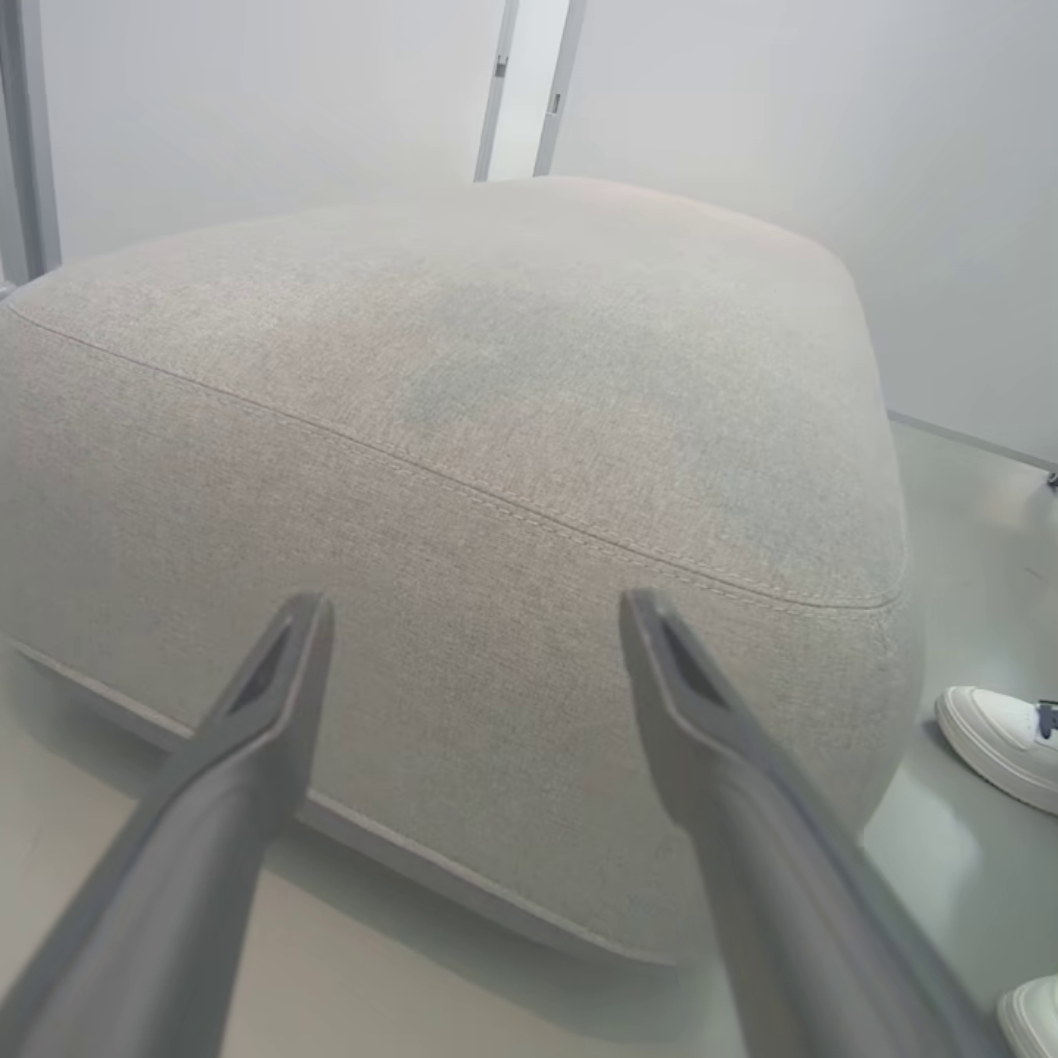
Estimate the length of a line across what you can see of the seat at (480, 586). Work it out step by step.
Physical span ≈ 53.2 cm
Edge pixels: (19, 651), (907, 526)
Span in pixels = √((907 - 19)² + (651 - 526)²) = 897 px
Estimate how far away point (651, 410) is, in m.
0.356
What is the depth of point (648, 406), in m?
0.357
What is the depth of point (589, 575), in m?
0.301
